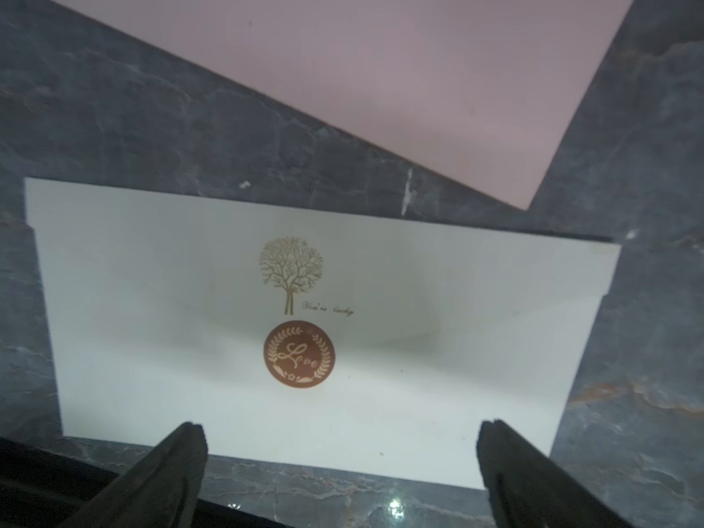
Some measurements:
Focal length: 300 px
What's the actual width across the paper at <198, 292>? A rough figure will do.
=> Approx. 0.11 m
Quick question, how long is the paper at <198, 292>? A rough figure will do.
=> Approx. 0.23 m
